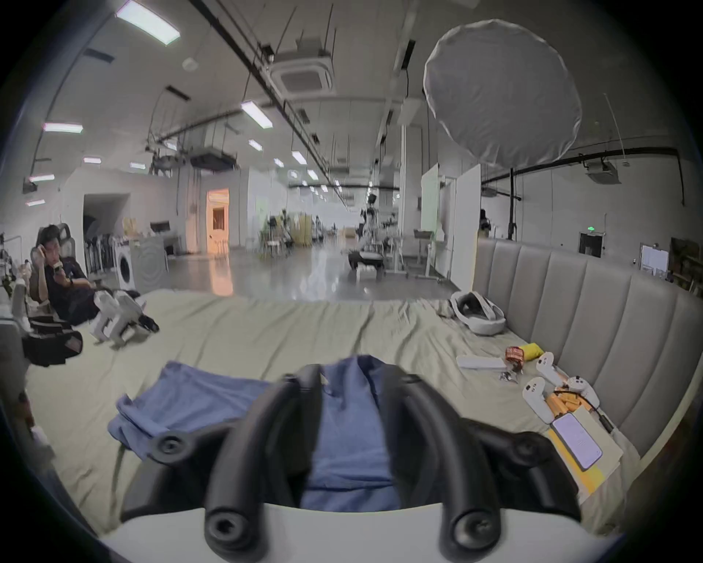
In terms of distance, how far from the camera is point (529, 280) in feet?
1.878

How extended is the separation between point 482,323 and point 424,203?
406.4cm

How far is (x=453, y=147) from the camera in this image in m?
5.113

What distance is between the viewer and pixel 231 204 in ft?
19.895

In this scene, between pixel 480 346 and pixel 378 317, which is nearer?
pixel 480 346

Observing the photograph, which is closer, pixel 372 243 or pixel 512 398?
pixel 512 398

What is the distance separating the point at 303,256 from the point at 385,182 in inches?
152.55

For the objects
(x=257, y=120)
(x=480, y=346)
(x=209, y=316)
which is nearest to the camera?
(x=480, y=346)

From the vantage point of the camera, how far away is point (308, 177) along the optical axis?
6859 mm

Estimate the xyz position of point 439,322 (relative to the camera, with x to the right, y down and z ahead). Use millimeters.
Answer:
(357, 161, 788)

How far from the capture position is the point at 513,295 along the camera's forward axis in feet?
2.182

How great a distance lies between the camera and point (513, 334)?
0.633 meters

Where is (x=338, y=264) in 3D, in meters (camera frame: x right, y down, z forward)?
(-0.313, -0.421, 4.819)

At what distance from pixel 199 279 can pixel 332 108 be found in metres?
5.972

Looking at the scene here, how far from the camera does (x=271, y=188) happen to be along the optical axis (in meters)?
6.890

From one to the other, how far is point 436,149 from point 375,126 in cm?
210.8

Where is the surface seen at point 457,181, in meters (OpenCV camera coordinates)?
(1.735, -1.659, 2.896)

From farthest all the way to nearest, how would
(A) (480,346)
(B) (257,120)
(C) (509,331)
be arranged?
(B) (257,120) → (C) (509,331) → (A) (480,346)

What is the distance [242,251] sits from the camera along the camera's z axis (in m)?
6.276

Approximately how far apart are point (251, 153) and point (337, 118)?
322.9 centimetres

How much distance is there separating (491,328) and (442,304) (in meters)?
0.347

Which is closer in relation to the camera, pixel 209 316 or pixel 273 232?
pixel 209 316

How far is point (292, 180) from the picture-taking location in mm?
6866
